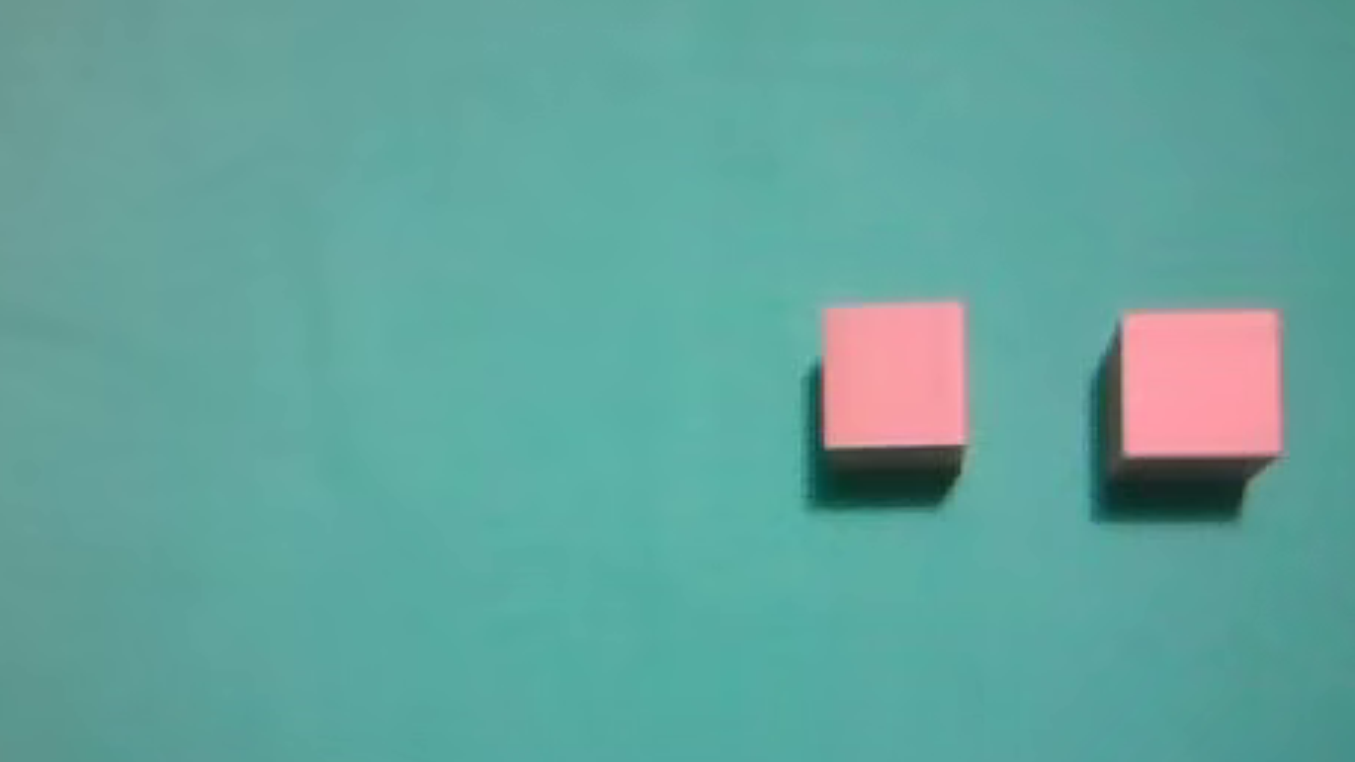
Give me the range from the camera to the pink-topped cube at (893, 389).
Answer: about 30.2 centimeters
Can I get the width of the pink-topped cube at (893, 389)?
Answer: about 2.9 centimeters
